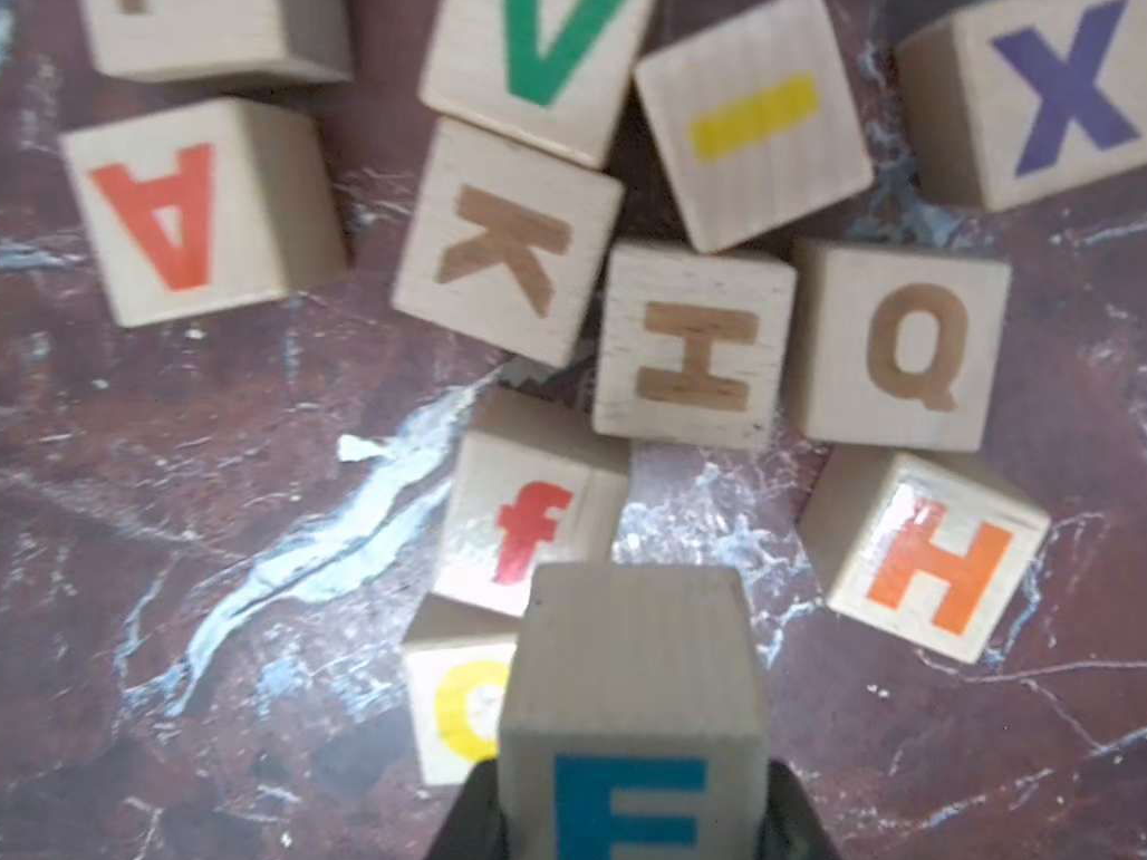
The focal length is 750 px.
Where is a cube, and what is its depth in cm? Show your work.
Location: (635, 704)
Edges: (500, 745), (767, 751)
Size in pixels = √((767 - 500)² + (751 - 745)²) = 267 px
Physical size ≈ 2.9 cm
Depth = focal length × physical size / size in pixels = 750 × 2.9 / 267 = 8.1 cm
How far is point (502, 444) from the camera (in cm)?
12.8
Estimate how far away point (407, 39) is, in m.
0.14
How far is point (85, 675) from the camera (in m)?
0.17
